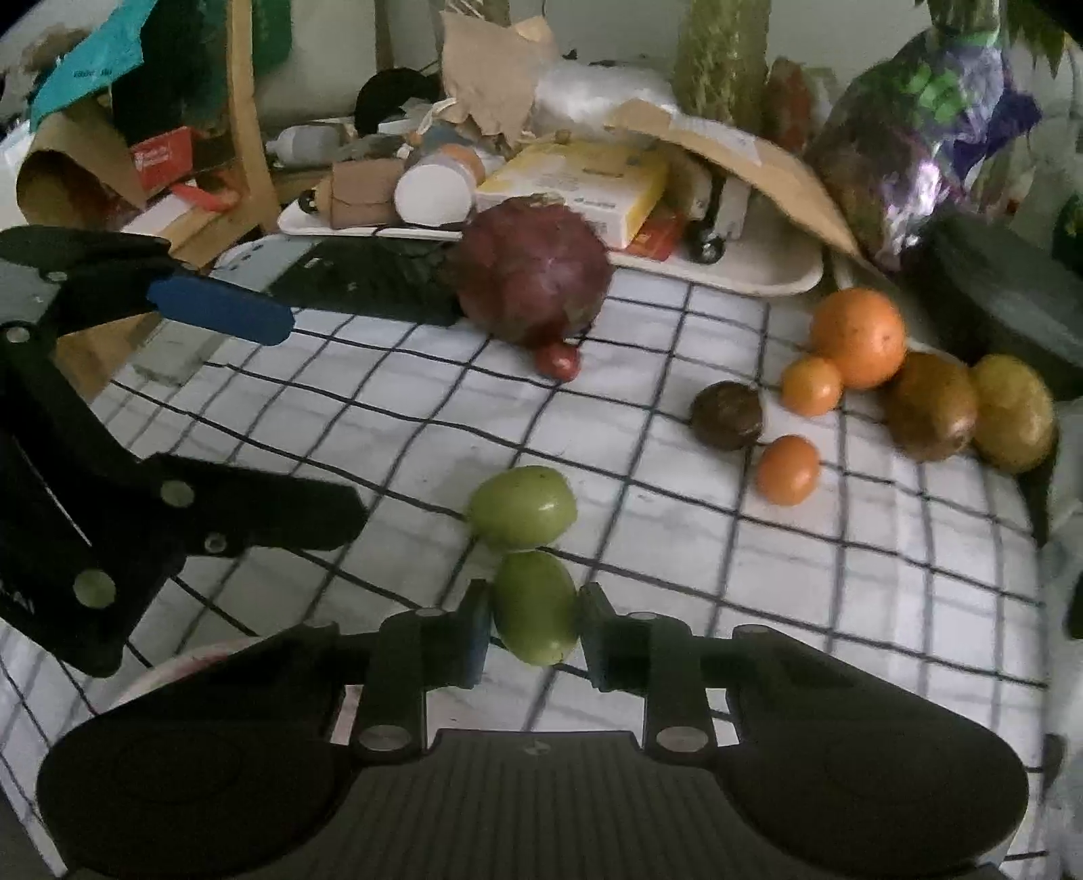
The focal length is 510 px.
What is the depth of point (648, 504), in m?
0.196
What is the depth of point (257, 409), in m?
0.244
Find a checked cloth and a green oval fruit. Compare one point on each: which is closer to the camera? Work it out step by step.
Checked cloth: pixel (745, 576), depth ≈ 17.4 cm
Green oval fruit: pixel (535, 606), depth ≈ 13.8 cm
Compare the depths: 13.8 < 17.4
Closer: green oval fruit
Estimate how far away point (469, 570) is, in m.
0.184
